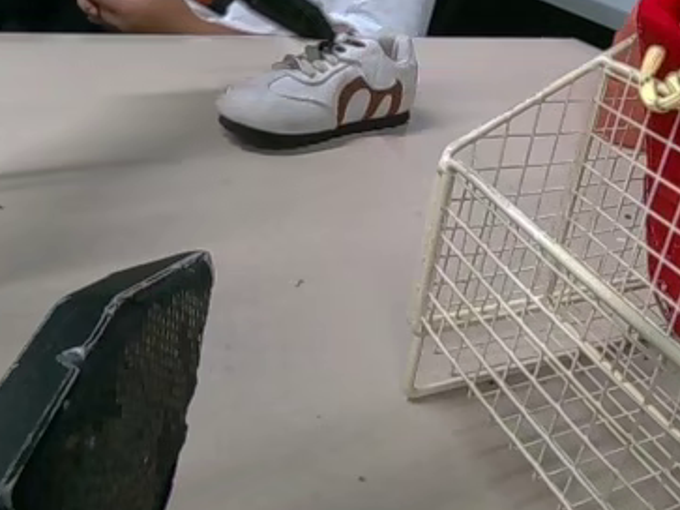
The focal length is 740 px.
[INFO] the shoe at [343, 87] span: 14.2cm
[INFO] camera-to-shoe at [343, 87] distance: 48.9cm
[INFO] estimated width of the shoe at [343, 87]: 6.4cm
